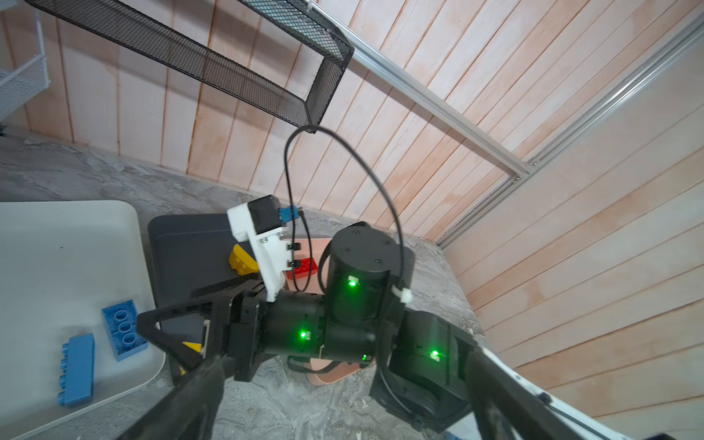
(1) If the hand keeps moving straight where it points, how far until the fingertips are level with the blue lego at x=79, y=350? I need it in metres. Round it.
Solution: 0.13 meters
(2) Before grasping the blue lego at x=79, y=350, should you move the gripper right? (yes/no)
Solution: no
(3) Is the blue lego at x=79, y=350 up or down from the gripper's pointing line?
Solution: down
